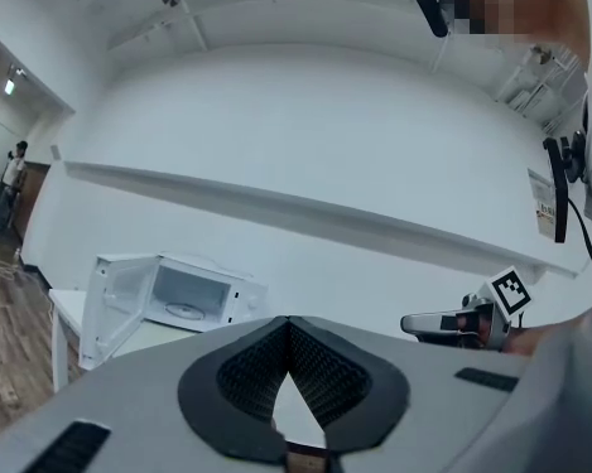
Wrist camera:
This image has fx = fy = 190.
What's the z-distance of the spot at pixel 415,102 from the camera?
A) 57 cm
B) 30 cm
C) 108 cm
C
How far back from the lens is the spot at pixel 299,220?
A) 111 cm
B) 256 cm
C) 169 cm
A
So is the spot at pixel 444,135 further from the camera than 170 cm, would you say?
A) Yes
B) No
B
Taking depth into account, what's the distance between the spot at pixel 182,177 and the spot at pixel 299,220?
A) 82 cm
B) 20 cm
C) 32 cm
D) 51 cm
A
What's the length of the vector from the spot at pixel 415,102 to the spot at pixel 410,227?
A) 95 cm
B) 201 cm
C) 45 cm
A
depth of the spot at pixel 261,167
A) 102 cm
B) 47 cm
C) 69 cm
D) 32 cm
A
How far is the spot at pixel 369,304 from me, looking through this camera?
A) 68 cm
B) 99 cm
B
Depth reading at the spot at pixel 410,227?
A) 98 cm
B) 173 cm
A
